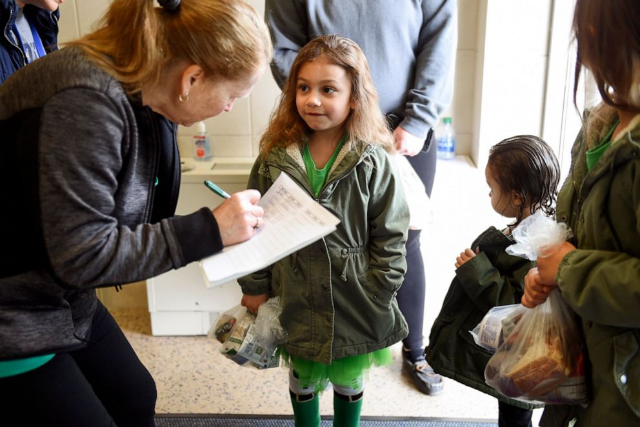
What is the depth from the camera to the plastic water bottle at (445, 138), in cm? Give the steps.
Edge pixels: (446, 117), (445, 159)
Actual size across the view ≈ 18.3 cm
Size in the image = √((446 - 445)² + (159 - 117)²) = 42 px
Focal length ≈ 620 px
Distance = focal length × actual size / size in the image = 620 × 18.3 / 42 = 270.1 cm
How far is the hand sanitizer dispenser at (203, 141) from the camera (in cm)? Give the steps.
Edge pixels: (198, 122), (204, 160)
Actual size across the view ≈ 16.4 cm
Size in the image = √((204 - 198)² + (160 - 122)²) = 38 px
Distance = focal length × actual size / size in the image = 620 × 16.4 / 38 = 267.6 cm
